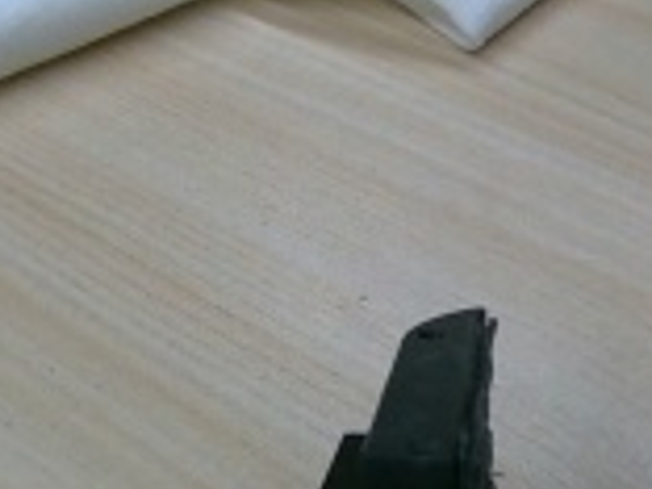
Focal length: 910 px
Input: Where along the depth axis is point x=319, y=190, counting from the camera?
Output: approx. 172 millimeters
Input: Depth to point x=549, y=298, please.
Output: approx. 149 millimeters
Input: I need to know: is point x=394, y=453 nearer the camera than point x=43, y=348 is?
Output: yes
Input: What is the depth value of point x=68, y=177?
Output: approx. 185 millimeters
